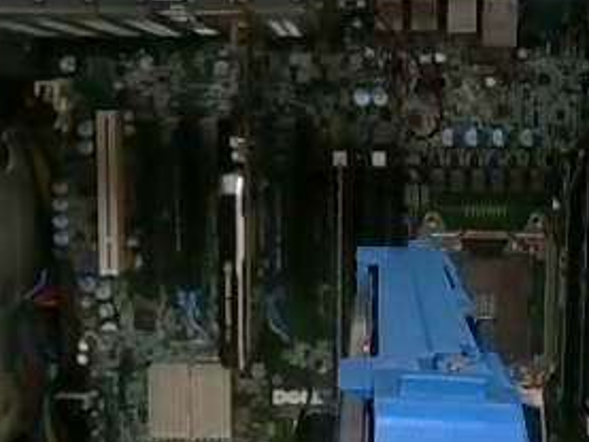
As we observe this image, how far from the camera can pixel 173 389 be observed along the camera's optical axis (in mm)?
463

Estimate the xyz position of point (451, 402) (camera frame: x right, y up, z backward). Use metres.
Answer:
(0.022, -0.025, -0.115)

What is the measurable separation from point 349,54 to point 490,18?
76mm

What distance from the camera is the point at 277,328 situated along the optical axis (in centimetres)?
45.6

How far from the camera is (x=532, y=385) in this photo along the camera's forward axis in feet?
1.489

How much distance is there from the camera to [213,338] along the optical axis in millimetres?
461

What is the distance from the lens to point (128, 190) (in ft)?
1.488

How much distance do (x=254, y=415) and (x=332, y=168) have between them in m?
0.142

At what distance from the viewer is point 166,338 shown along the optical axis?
464mm

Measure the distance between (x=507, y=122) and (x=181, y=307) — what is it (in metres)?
0.200

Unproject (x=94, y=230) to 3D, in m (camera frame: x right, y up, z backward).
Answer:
(-0.106, -0.005, -0.458)

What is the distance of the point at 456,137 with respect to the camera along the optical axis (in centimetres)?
44.0

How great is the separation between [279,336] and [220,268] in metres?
0.086

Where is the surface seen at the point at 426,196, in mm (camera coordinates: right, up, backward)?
(70, 13, -445)

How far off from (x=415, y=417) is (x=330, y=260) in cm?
34.1

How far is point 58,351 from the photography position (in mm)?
448

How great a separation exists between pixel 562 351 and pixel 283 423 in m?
0.156

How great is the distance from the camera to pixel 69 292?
0.462 metres
